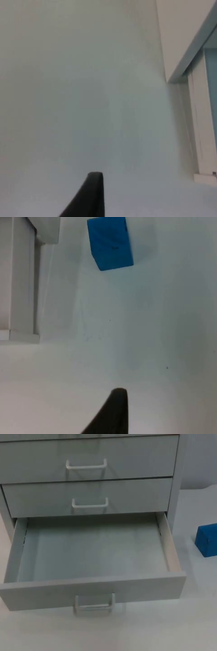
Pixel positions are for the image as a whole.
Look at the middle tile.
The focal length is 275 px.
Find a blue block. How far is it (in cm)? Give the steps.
Location: (110, 241)
Opposite edges: (90, 245), (129, 239)
Size in the image = √((129 − 90)² + (245 − 239)²) = 39 px
Real size ≈ 5.0 cm
Depth = focal length × real size ÷ size in the image = 275 × 5.0 ÷ 39 = 35.3 cm
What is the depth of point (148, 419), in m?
0.342
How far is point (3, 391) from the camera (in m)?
0.363
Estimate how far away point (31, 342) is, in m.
0.363
